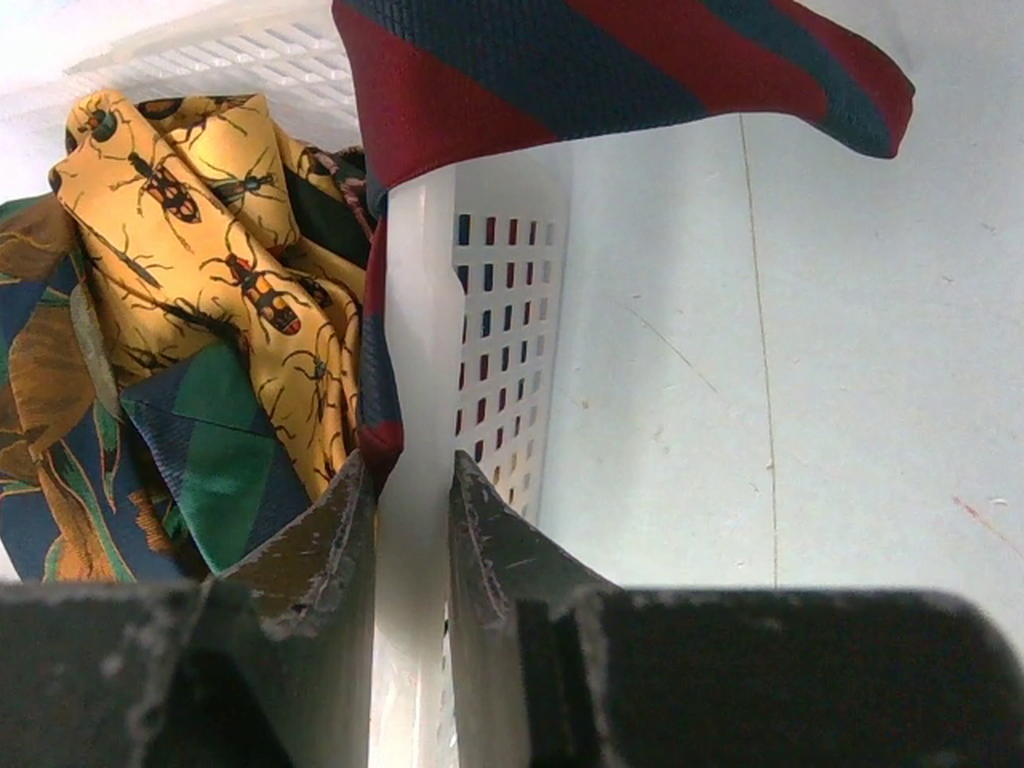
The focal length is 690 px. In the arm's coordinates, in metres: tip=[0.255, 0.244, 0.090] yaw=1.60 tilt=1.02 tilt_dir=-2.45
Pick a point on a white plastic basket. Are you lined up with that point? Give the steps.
White plastic basket: at (480, 215)
Where the gripper would land if it went straight down: (516, 438)
Gap right in the picture ≈ 0.014 m (as if seen from straight overhead; perspective puts the point's pixel left of the landing spot)
Gap up in the picture ≈ 0.053 m
Picture right, in the arm's axes = (cos(yaw), sin(yaw)) = (cos(1.60), sin(1.60)) = (-0.029, 1.000)
Picture up, in the arm's axes = (-sin(yaw), cos(yaw)) = (-1.000, -0.029)
Move = gap right · picture right + gap up · picture up = 0.014 · (-0.029, 1.000) + 0.053 · (-1.000, -0.029) = (-0.053, 0.012) m
Target = tip + move = (0.255, 0.244) + (-0.053, 0.012) = (0.202, 0.256) m
Distance to move = √((-0.053)² + 0.012²) = 0.054 m
Lined up (within 0.02 m)? 0.054 ≥ 0.02, so no
